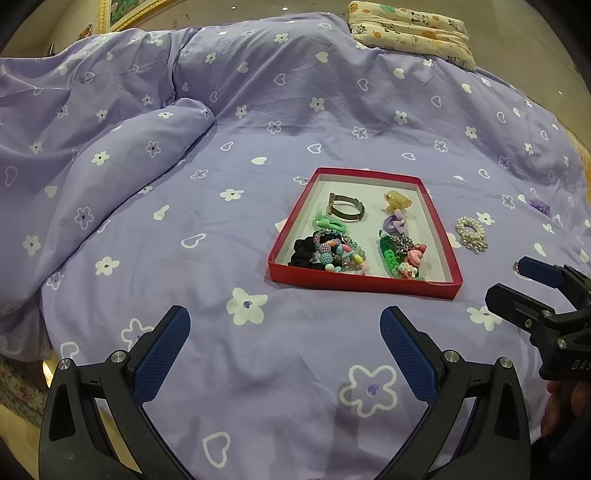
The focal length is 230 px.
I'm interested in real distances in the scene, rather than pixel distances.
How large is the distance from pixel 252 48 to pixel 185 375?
79.0 centimetres

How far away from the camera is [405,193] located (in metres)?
0.39

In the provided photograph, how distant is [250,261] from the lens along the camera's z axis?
270mm

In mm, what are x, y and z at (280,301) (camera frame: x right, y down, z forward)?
(-4, 58, 222)

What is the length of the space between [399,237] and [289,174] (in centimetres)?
27.8

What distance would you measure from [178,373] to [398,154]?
1.987 feet

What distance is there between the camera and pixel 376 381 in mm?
134

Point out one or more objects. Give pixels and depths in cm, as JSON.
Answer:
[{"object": "purple bedspread", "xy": [258, 369], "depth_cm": 17.1}, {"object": "black scrunchie", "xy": [304, 251], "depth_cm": 26.0}]

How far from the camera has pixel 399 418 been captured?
110 millimetres

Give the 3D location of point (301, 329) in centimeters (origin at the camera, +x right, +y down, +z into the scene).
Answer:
(1.5, 7.8, 19.6)

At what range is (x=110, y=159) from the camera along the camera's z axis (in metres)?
0.37

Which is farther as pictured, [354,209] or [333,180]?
[333,180]

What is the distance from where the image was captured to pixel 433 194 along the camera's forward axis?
38.0 cm

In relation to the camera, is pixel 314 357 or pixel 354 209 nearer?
pixel 314 357

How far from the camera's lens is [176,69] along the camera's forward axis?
580mm

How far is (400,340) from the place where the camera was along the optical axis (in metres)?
0.09

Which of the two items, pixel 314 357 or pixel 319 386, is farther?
pixel 314 357

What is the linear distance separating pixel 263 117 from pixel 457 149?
0.58 metres
